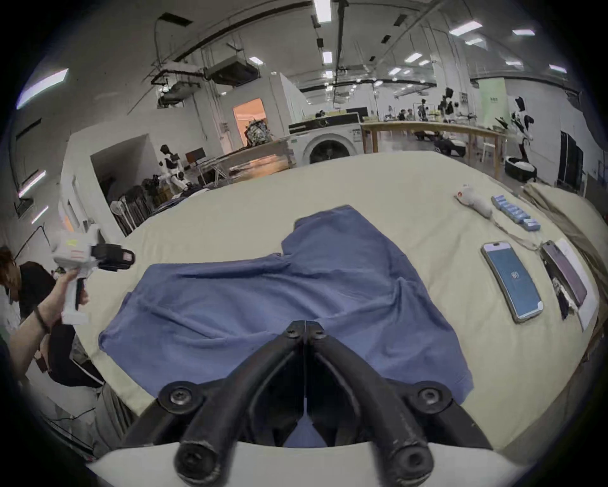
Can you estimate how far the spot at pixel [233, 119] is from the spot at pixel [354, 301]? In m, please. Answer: 7.276 m
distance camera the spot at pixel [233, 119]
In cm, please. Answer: 521.9 cm
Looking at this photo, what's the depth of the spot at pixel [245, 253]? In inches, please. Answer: 14.9 in
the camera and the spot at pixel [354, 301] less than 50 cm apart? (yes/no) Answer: yes
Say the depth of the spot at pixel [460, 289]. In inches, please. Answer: 7.1 in
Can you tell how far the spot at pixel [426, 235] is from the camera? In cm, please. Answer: 28.3 cm
